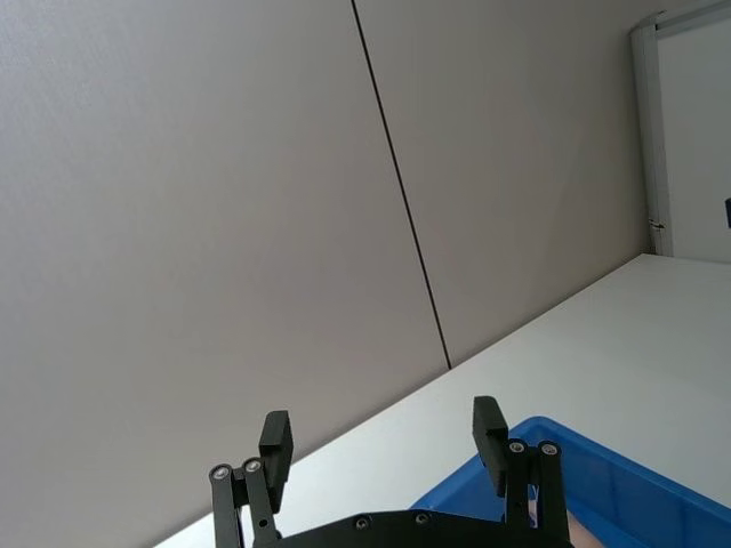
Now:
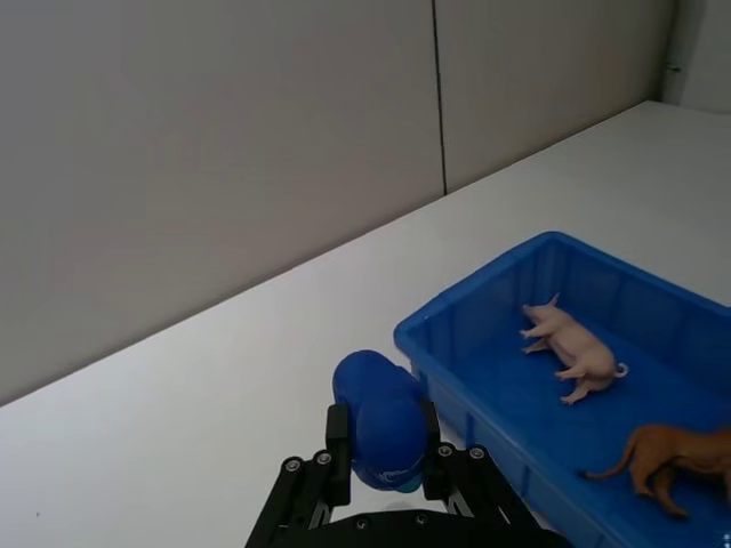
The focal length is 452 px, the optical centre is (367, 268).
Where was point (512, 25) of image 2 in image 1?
[486, 214]
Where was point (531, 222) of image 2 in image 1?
[533, 394]
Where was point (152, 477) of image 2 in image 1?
out of view
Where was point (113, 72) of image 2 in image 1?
[133, 304]
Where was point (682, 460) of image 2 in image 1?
out of view
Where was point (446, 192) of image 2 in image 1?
[449, 365]
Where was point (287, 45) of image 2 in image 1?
[281, 262]
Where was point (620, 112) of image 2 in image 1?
[617, 268]
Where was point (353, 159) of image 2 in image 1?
[351, 347]
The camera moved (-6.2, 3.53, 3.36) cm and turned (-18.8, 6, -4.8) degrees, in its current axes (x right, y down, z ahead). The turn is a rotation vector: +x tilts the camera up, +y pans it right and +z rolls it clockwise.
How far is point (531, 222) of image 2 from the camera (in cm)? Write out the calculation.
Match in image 1: (533, 394)
Lens distortion: small
Without the rotation = (533, 394) rotated by (18.8, -6, 4.8) degrees = (471, 252)
Shift in x = 471 - 531 = -60 px
Pixels from centre = 471 - 367 = 104 px
Depth = (focal length · move right - pixels from centre · move ahead) / shift = (452 · (-6.2) - 104 · 3.36) / (-60) = (-2802.4 - 349.44) / (-60) = -3151.84 / (-60) = 52.5 cm
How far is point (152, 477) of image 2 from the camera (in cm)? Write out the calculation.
Match in image 1: out of view, so can't triangulate
Depth ≈ 34.0 cm
